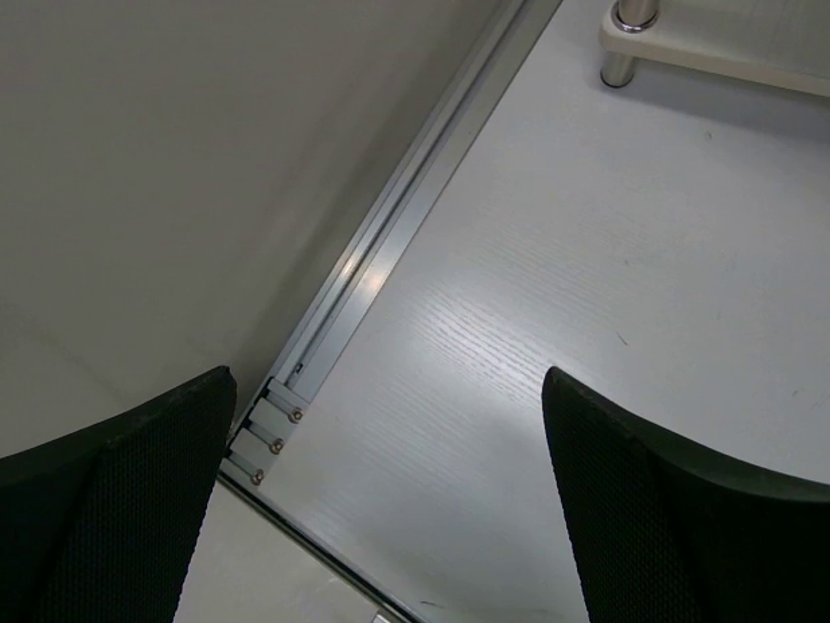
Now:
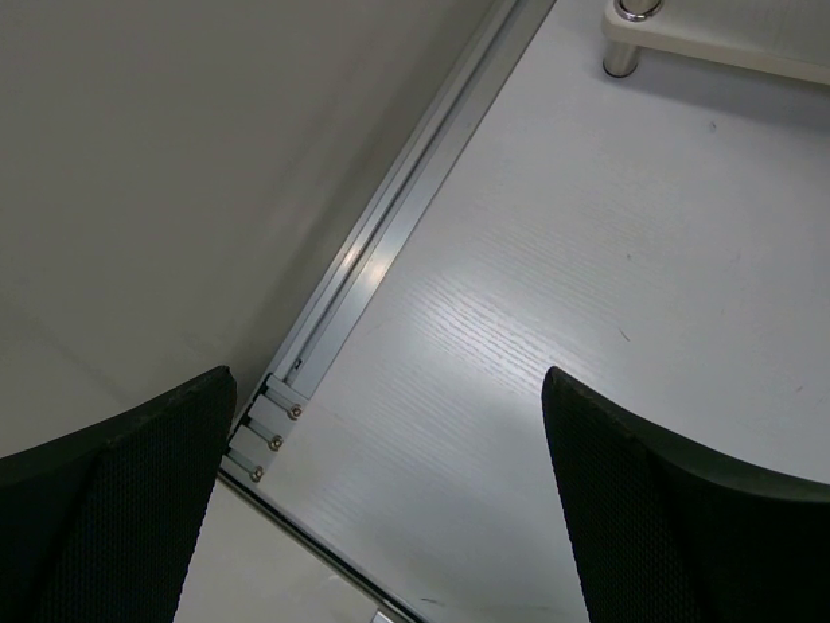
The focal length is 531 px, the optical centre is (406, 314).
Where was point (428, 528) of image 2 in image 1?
[427, 531]
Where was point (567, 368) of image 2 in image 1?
[566, 369]
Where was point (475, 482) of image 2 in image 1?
[474, 485]
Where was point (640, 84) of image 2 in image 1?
[637, 94]
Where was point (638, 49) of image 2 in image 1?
[634, 59]
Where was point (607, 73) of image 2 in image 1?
[604, 83]
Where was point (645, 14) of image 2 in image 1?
[641, 25]
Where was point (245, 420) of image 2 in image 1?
[246, 423]
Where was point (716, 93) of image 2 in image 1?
[711, 103]
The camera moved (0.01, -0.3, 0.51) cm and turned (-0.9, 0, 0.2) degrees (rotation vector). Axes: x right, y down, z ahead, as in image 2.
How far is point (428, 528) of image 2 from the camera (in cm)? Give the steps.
In image 1: (427, 531)
Lens distortion: small
Without the rotation = (427, 531) rotated by (0.9, 0, -0.2) degrees = (428, 521)
Shift in y = 521 - 528 = -7 px, too small to triangulate
Depth by eye: about 38.6 cm
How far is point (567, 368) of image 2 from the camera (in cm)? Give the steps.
In image 1: (566, 369)
Lens distortion: small
Without the rotation = (566, 369) rotated by (0.9, 0, -0.2) degrees = (566, 360)
Shift in y = 360 - 368 = -8 px, too small to triangulate
Depth by eye: about 38.6 cm
